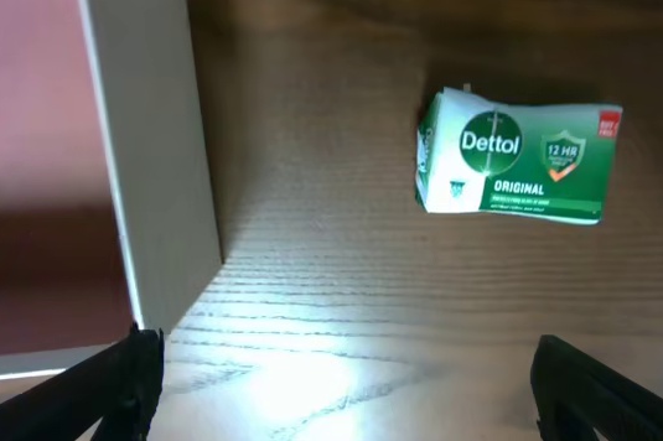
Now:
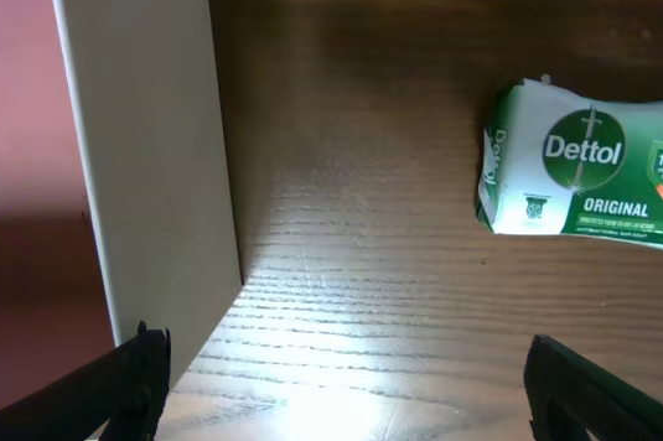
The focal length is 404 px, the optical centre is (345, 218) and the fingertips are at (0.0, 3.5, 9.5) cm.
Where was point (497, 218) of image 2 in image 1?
[428, 199]
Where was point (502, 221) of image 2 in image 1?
[432, 201]
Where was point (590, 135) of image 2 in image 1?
[495, 131]
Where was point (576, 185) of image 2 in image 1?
[487, 171]
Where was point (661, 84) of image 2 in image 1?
[556, 91]
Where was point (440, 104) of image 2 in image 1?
[383, 109]
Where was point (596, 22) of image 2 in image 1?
[503, 42]
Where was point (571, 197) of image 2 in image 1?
[484, 180]
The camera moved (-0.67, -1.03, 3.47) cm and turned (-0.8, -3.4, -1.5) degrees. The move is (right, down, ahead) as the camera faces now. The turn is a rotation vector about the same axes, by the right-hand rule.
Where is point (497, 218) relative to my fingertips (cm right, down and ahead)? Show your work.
In image 1: (428, 199)
Lens distortion: small
With the camera's turn undone = (428, 199) rotated by (0.8, 3.4, 1.5) degrees = (454, 196)
Parallax in x = 454 - 497 = -43 px
Pixels from centre = 454 - 345 = 109 px
Depth = (focal length · move right - pixels from centre · move ahead) / parallax = (404 · (-0.67) - 109 · 3.47) / (-43) = (-270.68 - 378.23) / (-43) = -648.91 / (-43) = 15.1 cm
Right of the camera = (x - centre x) · depth / focal length = (497 - 345) · 15.1 / 404 = 5.7 cm
Down from the camera = (y - centre y) · depth / focal length = (218 - 218) · 15.1 / 404 = 0.0 cm
Offset = (right, down, depth) - fingertips = (5.7, 0.0, 15.1) - (0.0, 3.5, 9.5) = (5.7, -3.5, 5.6) cm
Would closing now pinch that exact spot? no
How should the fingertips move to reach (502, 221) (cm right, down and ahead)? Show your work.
In image 1: (432, 201)
Lens distortion: small
With the camera's turn undone = (432, 201) rotated by (0.8, 3.4, 1.5) degrees = (458, 198)
Parallax in x = 458 - 502 = -44 px
Pixels from centre = 458 - 345 = 113 px
Depth = (focal length · move right - pixels from centre · move ahead) / parallax = (404 · (-0.67) - 113 · 3.47) / (-44) = (-270.68 - 392.11) / (-44) = -662.79 / (-44) = 15.1 cm
Right of the camera = (x - centre x) · depth / focal length = (502 - 345) · 15.1 / 404 = 5.9 cm
Down from the camera = (y - centre y) · depth / focal length = (221 - 218) · 15.1 / 404 = 0.1 cm
Offset = (right, down, depth) - fingertips = (5.9, 0.1, 15.1) - (0.0, 3.5, 9.5) = (5.9, -3.4, 5.6) cm
Would closing now pinch that exact spot? no
